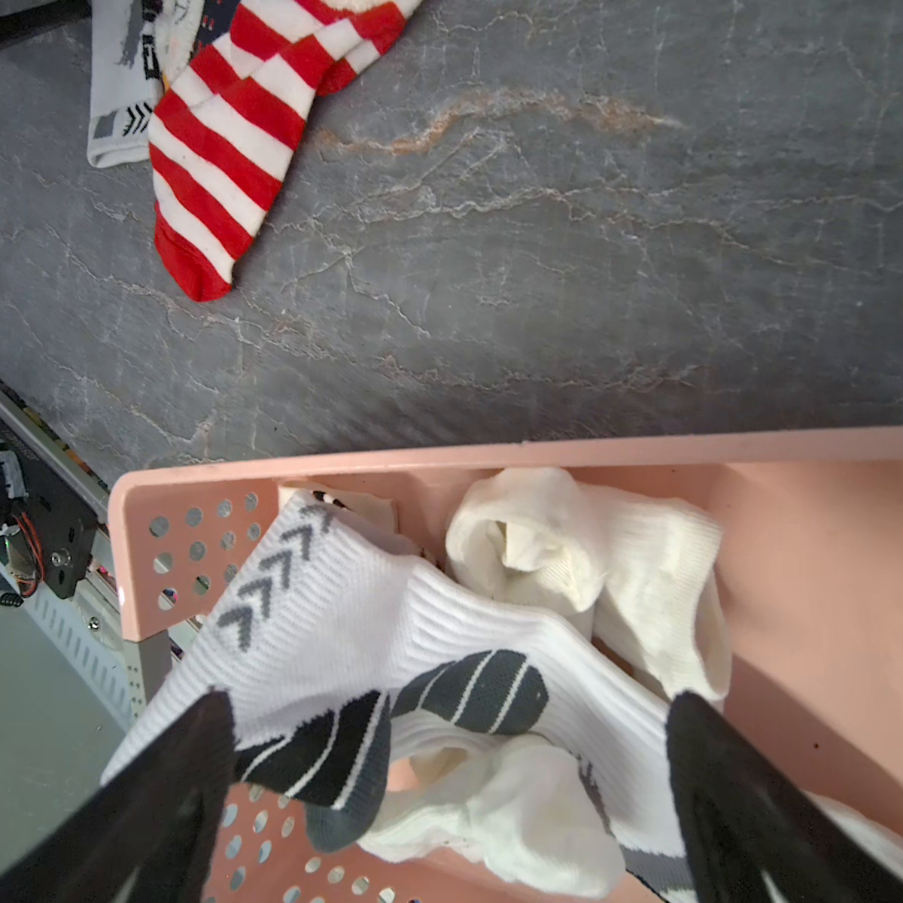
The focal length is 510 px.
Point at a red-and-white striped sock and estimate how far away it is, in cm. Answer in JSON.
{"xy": [227, 126], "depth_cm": 23.9}
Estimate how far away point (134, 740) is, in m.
0.13
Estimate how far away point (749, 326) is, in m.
0.18
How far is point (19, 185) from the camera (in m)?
0.36
